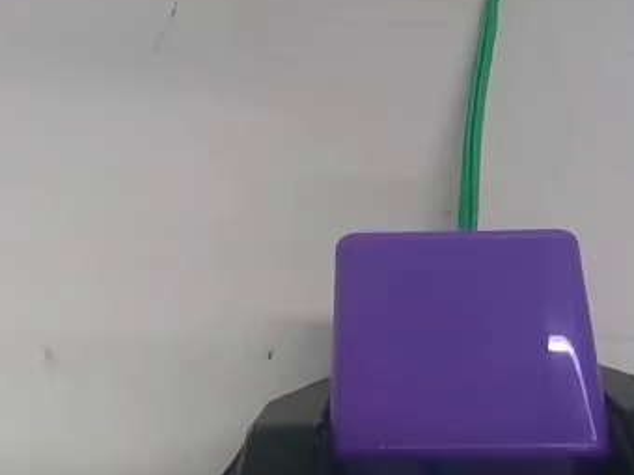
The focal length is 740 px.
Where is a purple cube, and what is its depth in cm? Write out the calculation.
Pixel: (467, 371)
Edges: (332, 387), (601, 387)
Size in the image = 601 - 332 = 269 px
Real size ≈ 2.8 cm
Distance from the camera = focal length × real size / size in the image = 740 × 2.8 / 269 = 7.7 cm
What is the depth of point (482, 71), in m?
0.129
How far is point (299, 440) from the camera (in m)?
0.075
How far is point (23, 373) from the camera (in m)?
0.109
